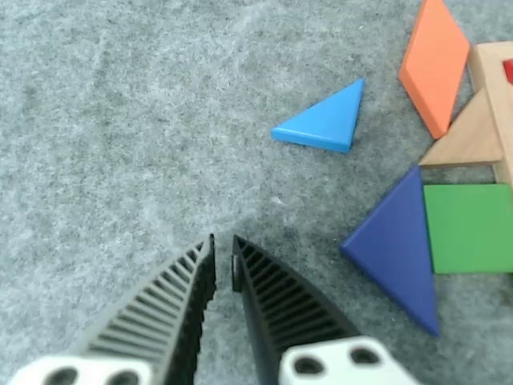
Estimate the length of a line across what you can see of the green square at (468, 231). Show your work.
True size ≈ 3.6 cm
Opposite edges: (467, 185), (469, 273)
Size in the image = √((469 - 467)² + (273 - 185)²) = 88 px
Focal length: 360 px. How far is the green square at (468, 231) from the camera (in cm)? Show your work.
Depth = focal length × true size / size in the image = 360 × 3.6 / 88 = 14.7 cm
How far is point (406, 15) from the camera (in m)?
0.178
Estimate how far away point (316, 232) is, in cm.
16.0
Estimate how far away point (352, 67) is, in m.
0.174
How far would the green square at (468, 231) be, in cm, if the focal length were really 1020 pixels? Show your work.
Depth = focal length × true size / size in the image = 1020 × 3.6 / 88 = 41.7 cm
